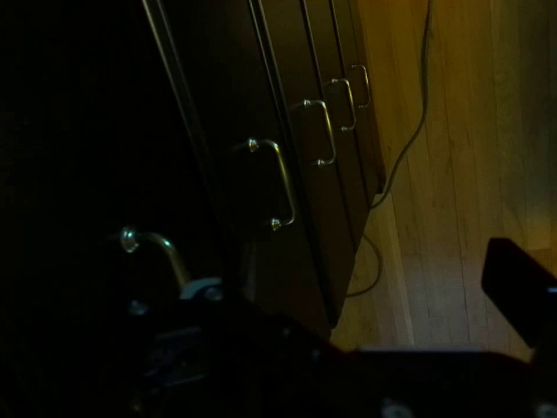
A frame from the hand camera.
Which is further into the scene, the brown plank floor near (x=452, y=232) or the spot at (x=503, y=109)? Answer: the brown plank floor near (x=452, y=232)
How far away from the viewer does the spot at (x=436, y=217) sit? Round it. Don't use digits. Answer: four feet
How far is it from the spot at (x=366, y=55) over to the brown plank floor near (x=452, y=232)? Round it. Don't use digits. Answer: two feet
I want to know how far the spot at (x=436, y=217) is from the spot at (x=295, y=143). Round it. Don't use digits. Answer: three feet
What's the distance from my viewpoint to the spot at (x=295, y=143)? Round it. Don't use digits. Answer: two feet
